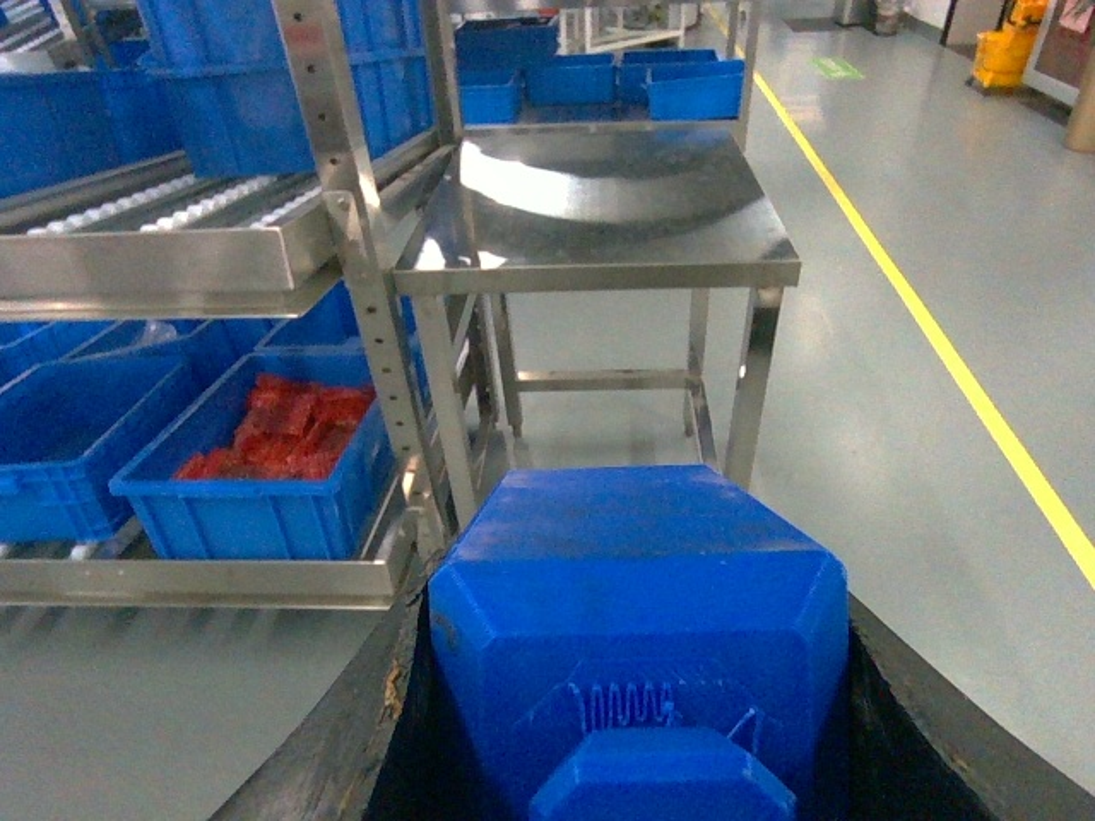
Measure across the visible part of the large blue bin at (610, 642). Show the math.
Actual span ≈ 4.4 cm
Endpoints: (433, 642), (845, 644)
Span in pixels = √((845 - 433)² + (644 - 642)²) = 412 px
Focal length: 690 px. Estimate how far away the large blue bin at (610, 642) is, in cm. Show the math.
Distance from the camera = focal length · actual span / span in pixels = 690 · 4.4 / 412 = 7.4 cm
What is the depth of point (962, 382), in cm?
206.3
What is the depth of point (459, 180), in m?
1.253
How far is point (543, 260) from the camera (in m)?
0.960
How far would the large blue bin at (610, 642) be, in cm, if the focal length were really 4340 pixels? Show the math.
Distance from the camera = focal length · actual span / span in pixels = 4340 · 4.4 / 412 = 46.3 cm
